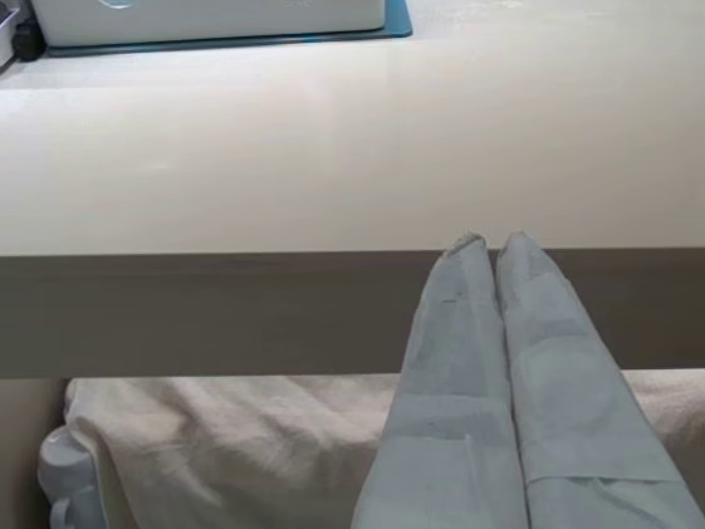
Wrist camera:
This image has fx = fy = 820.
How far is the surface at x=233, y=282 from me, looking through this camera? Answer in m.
Approximately 0.469 meters.

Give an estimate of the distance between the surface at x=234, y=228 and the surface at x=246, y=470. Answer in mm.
Approximately 370 millimeters.

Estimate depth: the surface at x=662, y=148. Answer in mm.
Approximately 522 millimeters.

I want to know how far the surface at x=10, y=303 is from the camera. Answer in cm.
Approximately 49.0 centimeters.

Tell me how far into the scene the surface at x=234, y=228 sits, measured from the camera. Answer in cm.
Approximately 47.6 centimeters.

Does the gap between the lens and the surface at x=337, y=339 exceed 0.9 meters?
No.

